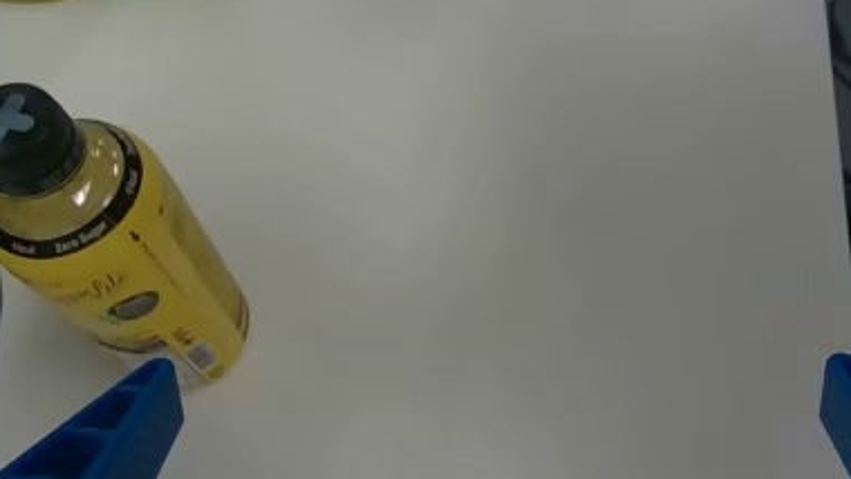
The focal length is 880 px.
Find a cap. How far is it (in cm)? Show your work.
Pixel: (16, 139)
Edges: (29, 86), (29, 195)
Span in pixels = 195 - 86 = 109 px
Physical span ≈ 3.4 cm
Distance = focal length * physical span / span in pixels = 880 * 3.4 / 109 = 27.4 cm
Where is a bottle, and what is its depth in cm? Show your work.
Pixel: (106, 229)
Edges: (49, 300), (158, 161)
Span in pixels = sqrt((158 - 49)^2 + (300 - 161)^2) = 177 px
Physical span ≈ 6.1 cm
Distance = focal length * physical span / span in pixels = 880 * 6.1 / 177 = 30.3 cm
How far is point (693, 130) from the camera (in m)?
0.520
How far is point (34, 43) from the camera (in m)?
0.535
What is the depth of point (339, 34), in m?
0.546
